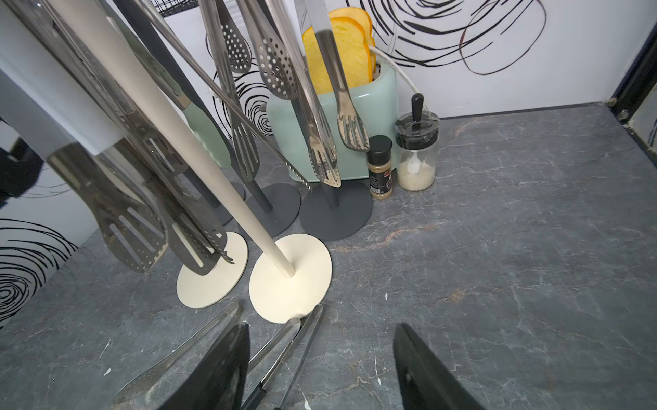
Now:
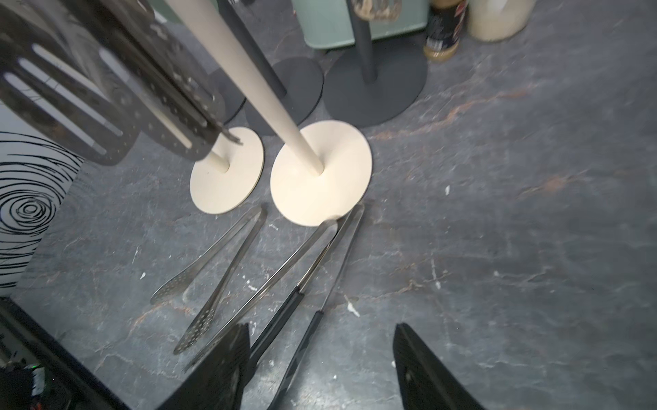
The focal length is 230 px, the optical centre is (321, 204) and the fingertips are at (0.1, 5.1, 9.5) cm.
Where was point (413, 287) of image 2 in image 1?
[359, 383]
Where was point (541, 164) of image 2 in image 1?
[447, 280]
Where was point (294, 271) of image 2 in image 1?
[260, 368]
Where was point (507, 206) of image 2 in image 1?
[428, 312]
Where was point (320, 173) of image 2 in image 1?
[291, 275]
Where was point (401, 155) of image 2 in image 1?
[354, 265]
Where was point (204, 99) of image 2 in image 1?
[214, 236]
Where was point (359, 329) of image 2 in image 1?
out of view
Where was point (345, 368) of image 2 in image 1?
out of view
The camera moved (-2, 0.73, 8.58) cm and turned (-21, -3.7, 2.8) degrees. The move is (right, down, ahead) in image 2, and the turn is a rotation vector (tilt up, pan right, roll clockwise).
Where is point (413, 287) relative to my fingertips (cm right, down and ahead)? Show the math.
In image 1: (359, 383)
Lens distortion: small
With the camera's turn undone = (359, 383) rotated by (21, 3.7, -2.8) degrees = (372, 273)
Disparity in x = 372 - 413 = -41 px
Pixels from centre = 372 - 321 = 51 px
Depth = (focal length · move right - pixels from centre · move ahead) / disparity = (230 · (-2) - 51 · 8.58) / (-41) = (-460 - 437.58) / (-41) = -897.58 / (-41) = 21.9 cm
Right of the camera ≈ 8.7 cm
Down from the camera ≈ 7.4 cm
From the fingertips = (right, down, depth) - fingertips = (8.7, 7.4, 21.9) - (0.1, 5.1, 9.5) = (8.6, 2.3, 12.4) cm
Between the fingers? no
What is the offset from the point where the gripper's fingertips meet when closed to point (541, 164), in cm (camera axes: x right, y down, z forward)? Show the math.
In image 1: (447, 280)
Lens distortion: small
With the camera's turn undone = (447, 280) rotated by (21, 3.7, -2.8) degrees = (462, 188)
Disparity in x = 462 - 541 = -79 px
Pixels from centre = 462 - 321 = 141 px
Depth = (focal length · move right - pixels from centre · move ahead) / disparity = (230 · (-2) - 141 · 8.58) / (-79) = (-460 - 1209.78) / (-79) = -1669.78 / (-79) = 21.1 cm
Right of the camera ≈ 20.2 cm
Down from the camera ≈ -3.4 cm
From the fingertips = (right, down, depth) - fingertips = (20.2, -3.4, 21.1) - (0.1, 5.1, 9.5) = (20.1, -8.5, 11.6) cm
Between the fingers? no
